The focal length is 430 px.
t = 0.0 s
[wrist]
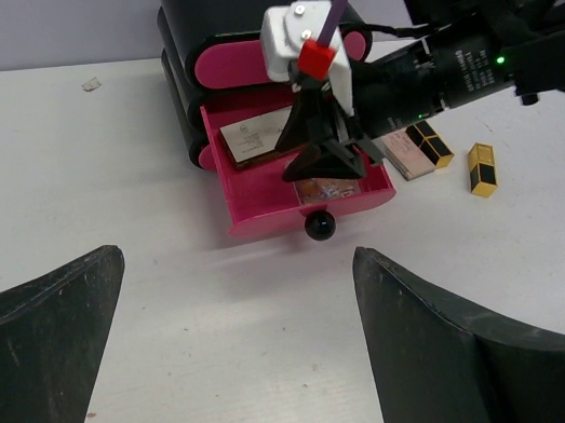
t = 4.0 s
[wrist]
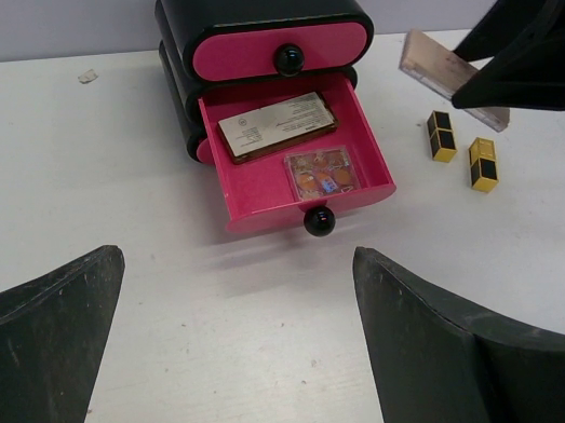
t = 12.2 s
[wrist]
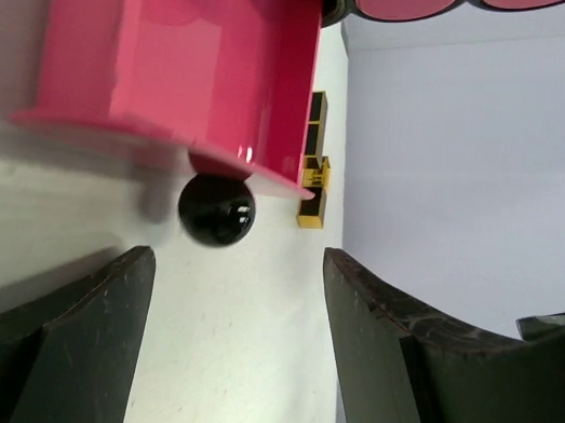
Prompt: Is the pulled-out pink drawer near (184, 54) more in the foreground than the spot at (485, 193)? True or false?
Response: True.

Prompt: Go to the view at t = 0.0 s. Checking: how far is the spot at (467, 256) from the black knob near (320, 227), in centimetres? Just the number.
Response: 19.7

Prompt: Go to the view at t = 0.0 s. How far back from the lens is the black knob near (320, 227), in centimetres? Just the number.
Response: 41.4

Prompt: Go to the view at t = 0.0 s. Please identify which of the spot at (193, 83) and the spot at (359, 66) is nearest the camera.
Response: spot at (359, 66)

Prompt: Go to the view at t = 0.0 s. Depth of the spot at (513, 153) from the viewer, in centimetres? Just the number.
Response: 61.4

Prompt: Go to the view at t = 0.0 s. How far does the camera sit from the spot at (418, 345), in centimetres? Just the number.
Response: 9.3

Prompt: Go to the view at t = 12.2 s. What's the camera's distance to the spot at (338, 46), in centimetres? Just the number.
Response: 64.2

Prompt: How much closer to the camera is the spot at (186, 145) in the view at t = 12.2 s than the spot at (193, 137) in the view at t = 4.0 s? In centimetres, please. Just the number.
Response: 35.4

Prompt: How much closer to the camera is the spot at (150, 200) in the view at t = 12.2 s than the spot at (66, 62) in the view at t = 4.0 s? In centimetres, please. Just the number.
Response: 41.8

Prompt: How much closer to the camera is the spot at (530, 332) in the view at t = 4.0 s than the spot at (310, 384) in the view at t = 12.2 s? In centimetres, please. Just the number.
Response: 43.4

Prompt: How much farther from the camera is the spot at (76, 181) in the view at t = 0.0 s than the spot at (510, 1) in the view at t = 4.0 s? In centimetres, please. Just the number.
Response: 17.0

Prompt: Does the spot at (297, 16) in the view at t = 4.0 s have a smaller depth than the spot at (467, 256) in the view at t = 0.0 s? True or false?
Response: True.

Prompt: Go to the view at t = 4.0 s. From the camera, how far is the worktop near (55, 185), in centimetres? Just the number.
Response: 46.2

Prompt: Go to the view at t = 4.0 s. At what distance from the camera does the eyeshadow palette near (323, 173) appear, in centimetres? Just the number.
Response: 44.8

